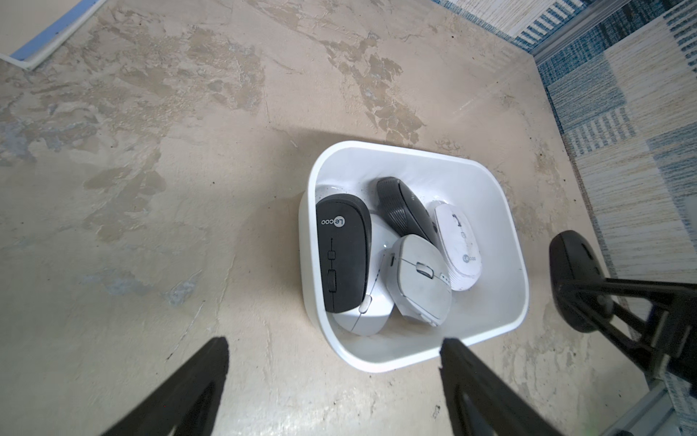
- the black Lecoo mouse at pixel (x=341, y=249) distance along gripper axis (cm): 10
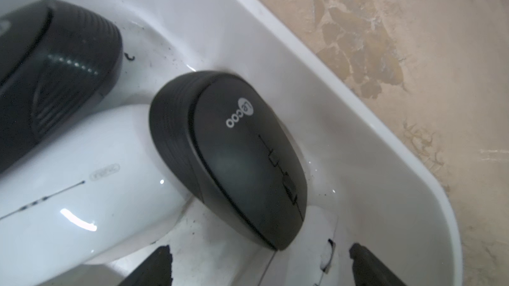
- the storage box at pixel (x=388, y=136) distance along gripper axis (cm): 2
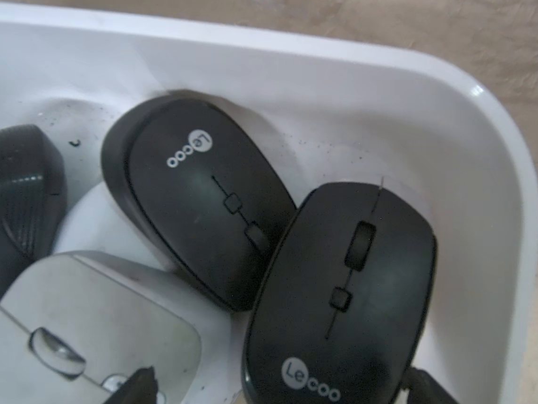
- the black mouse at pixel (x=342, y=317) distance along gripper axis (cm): 2
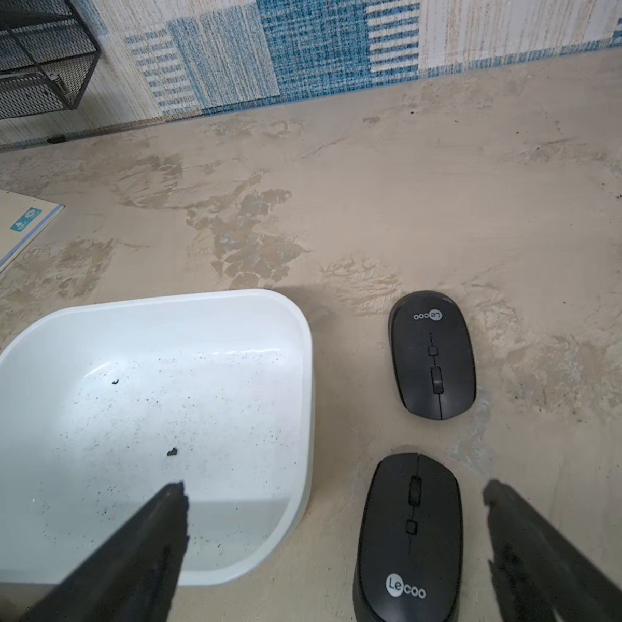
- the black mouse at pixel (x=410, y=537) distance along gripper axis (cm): 6
